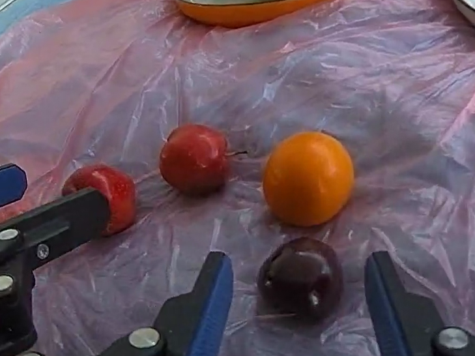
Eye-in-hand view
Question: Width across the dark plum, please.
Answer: About 30 mm

